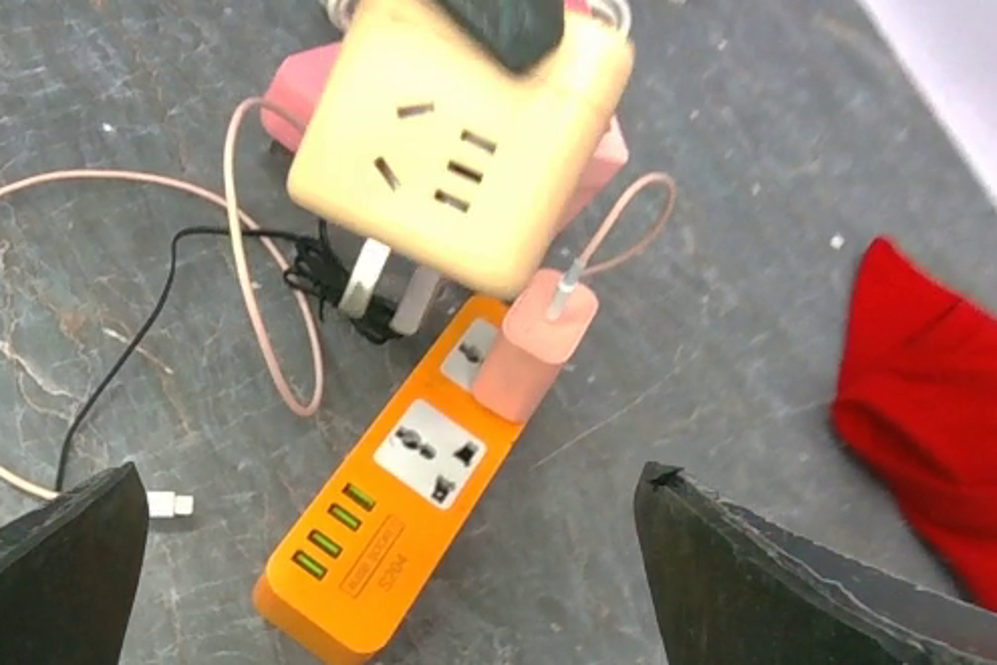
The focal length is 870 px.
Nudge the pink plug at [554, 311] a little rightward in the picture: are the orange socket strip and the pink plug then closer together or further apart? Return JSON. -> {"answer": "further apart"}
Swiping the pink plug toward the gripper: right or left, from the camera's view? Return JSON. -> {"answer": "left"}
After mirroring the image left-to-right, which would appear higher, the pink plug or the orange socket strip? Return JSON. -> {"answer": "the pink plug"}
